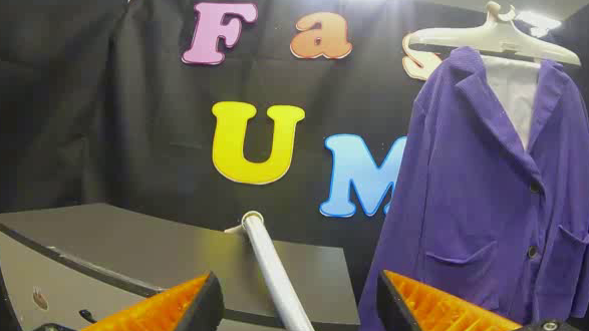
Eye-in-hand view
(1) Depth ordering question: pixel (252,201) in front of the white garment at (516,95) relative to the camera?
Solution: No.
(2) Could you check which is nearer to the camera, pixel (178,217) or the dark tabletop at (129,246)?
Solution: The dark tabletop at (129,246).
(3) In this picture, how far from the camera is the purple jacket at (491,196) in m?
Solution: Approx. 0.48 m.
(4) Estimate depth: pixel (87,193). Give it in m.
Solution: Approx. 1.04 m.
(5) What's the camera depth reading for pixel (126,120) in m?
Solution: Approx. 1.07 m.
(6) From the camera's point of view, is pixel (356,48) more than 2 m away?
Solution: No.
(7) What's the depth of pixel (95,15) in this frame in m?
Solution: Approx. 0.99 m.
